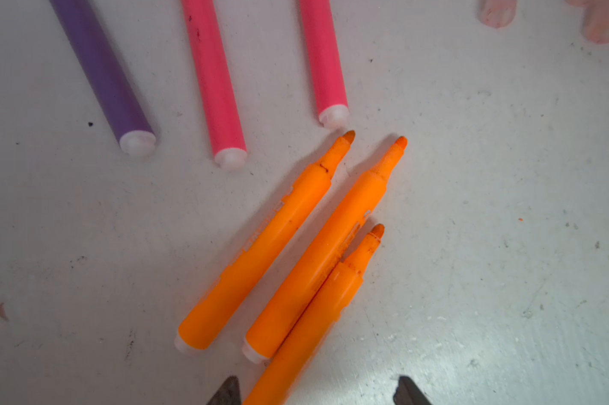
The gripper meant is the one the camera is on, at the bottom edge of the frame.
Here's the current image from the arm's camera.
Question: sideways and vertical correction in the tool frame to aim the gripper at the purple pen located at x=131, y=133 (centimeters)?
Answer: left: 8.1 centimeters, up: 6.7 centimeters

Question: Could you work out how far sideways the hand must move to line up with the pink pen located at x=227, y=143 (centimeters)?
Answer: left: 4.0 centimeters

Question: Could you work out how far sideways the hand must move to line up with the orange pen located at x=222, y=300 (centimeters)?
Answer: left: 4.1 centimeters

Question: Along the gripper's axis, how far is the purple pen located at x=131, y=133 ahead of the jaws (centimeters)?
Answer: approx. 7.2 centimeters

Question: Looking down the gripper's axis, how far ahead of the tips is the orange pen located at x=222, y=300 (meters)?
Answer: approx. 0.040 meters

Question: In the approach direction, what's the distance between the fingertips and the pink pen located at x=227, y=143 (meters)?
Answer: approx. 0.073 meters

